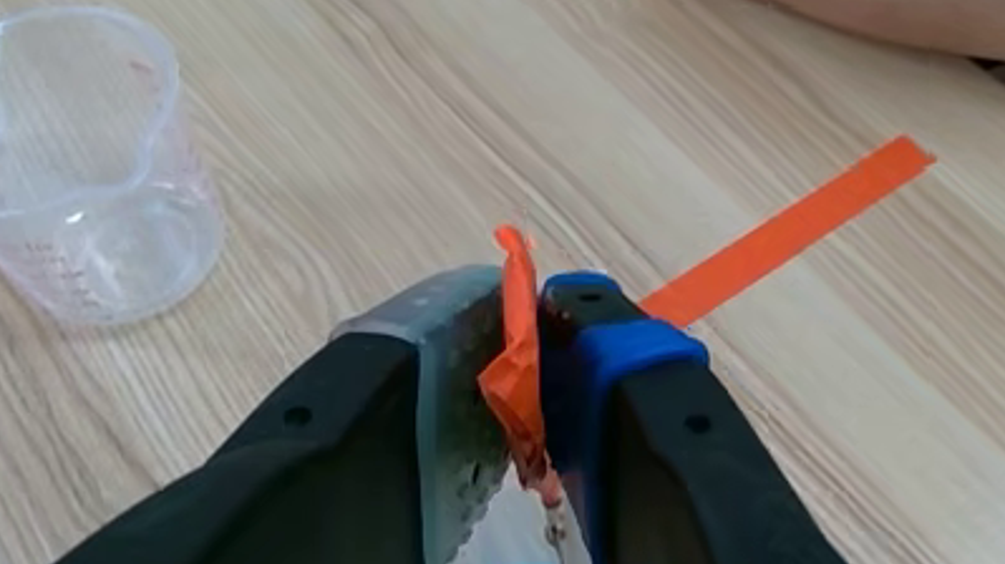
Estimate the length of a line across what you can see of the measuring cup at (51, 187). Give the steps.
Actual size ≈ 10.6 cm
Opposite edges: (47, 310), (57, 8)
Size in the image = sqrt((57 - 47)^2 + (310 - 8)^2) = 302 px
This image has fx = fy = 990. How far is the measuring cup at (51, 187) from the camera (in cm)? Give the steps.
Depth = focal length * actual size / size in the image = 990 * 10.6 / 302 = 34.7 cm
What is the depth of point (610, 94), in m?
0.451
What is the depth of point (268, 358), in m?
0.367
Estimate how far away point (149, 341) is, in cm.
37.0
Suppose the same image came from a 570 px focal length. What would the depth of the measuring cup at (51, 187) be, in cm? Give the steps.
Depth = focal length * actual size / size in the image = 570 * 10.6 / 302 = 20.0 cm
